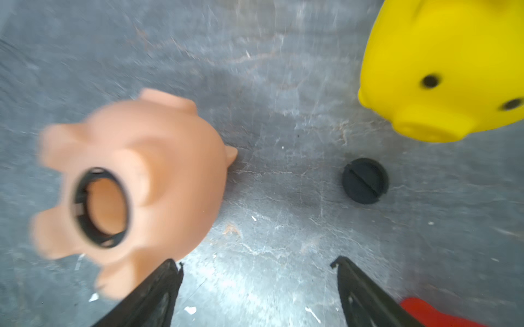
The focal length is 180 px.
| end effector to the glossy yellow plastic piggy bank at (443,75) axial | 1.5 inches |
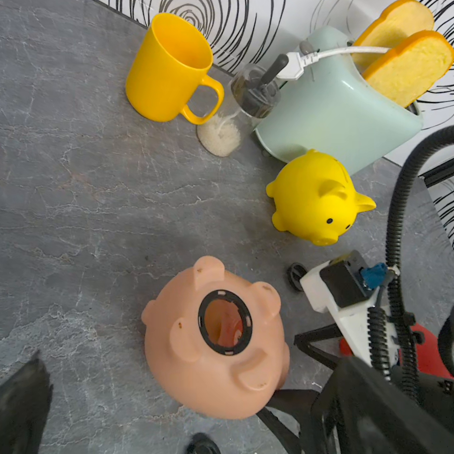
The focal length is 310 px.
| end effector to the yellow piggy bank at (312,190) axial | 11.5 inches |
